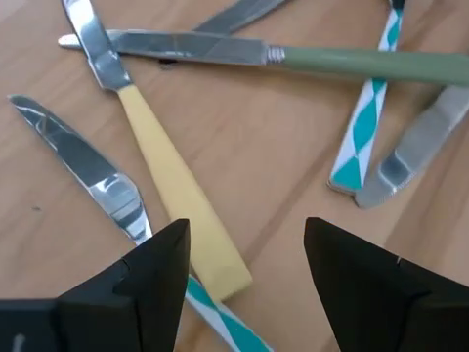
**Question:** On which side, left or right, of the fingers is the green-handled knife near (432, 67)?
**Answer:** right

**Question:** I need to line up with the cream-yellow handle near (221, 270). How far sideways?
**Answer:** left: 0.8 cm

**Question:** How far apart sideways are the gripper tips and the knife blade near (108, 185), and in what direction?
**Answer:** left: 5.9 cm

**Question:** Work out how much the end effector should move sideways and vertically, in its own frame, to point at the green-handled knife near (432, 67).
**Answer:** right: 9.7 cm; up: 5.4 cm

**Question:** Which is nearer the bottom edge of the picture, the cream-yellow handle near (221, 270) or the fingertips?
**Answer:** the cream-yellow handle near (221, 270)

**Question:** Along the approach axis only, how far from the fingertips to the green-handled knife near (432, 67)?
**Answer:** approx. 6.9 cm

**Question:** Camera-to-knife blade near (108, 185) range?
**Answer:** approx. 14.3 cm

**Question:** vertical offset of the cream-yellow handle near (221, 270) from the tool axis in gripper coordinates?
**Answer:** down: 2.3 cm

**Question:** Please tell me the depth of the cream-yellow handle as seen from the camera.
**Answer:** approx. 12.8 cm

